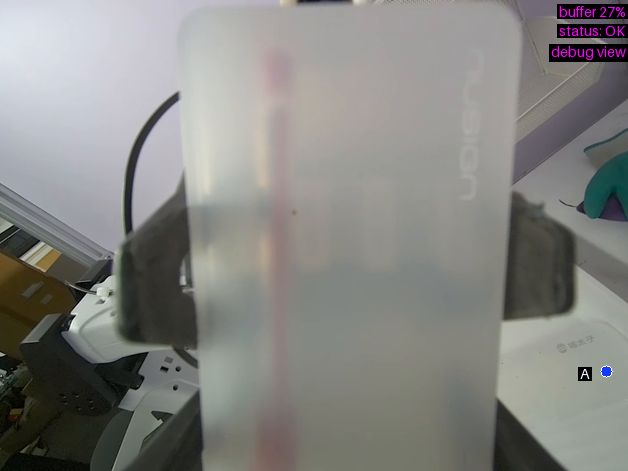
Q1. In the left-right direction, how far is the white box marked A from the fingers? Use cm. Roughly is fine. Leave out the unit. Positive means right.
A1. 28

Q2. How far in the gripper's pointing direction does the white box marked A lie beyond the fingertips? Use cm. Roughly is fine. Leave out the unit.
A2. 15

